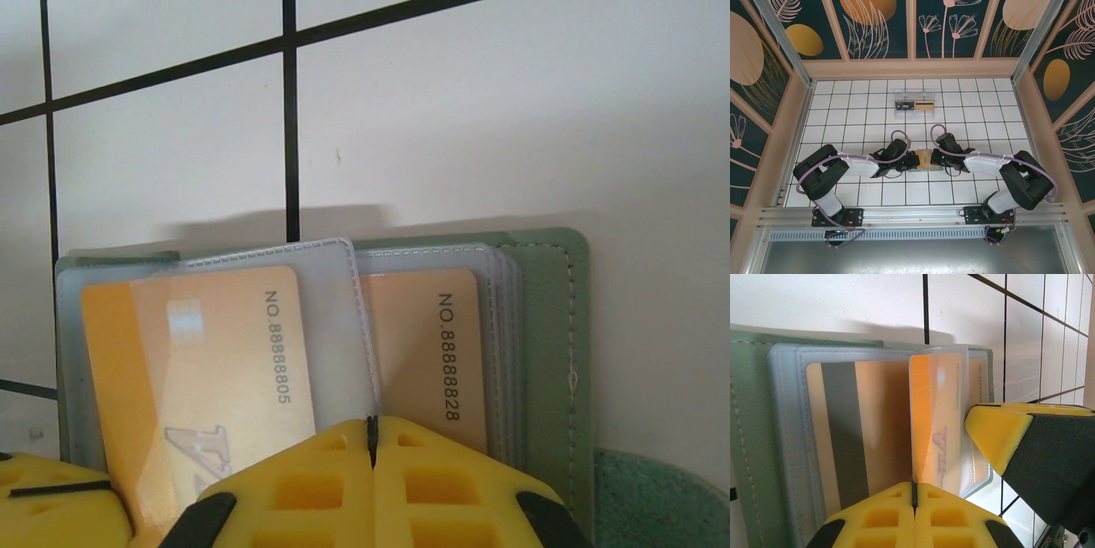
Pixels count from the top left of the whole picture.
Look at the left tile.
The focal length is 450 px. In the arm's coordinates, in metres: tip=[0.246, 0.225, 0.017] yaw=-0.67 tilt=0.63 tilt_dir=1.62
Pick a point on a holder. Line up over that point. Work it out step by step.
Holder: at (547, 341)
Spot straight below the gripper: (393, 430)
Gap right in the image ≈ 0.033 m
Gap up in the image ≈ 0.022 m
Image right, in the arm's axes = (cos(yaw), sin(yaw)) = (cos(-0.67), sin(-0.67)) = (0.784, -0.621)
Image up, in the arm's axes = (-sin(yaw), cos(yaw)) = (0.621, 0.784)
Move = gap right * image right + gap up * image up = 0.033 * (0.784, -0.621) + 0.022 * (0.621, 0.784) = (0.040, -0.003) m
Target = tip + move = (0.246, 0.225) + (0.040, -0.003) = (0.286, 0.222) m
Distance to move = sqrt(0.040^2 + (-0.003)^2) = 0.040 m
Lined up to begin with (within 0.02 m)? 0.040 >= 0.02, so no
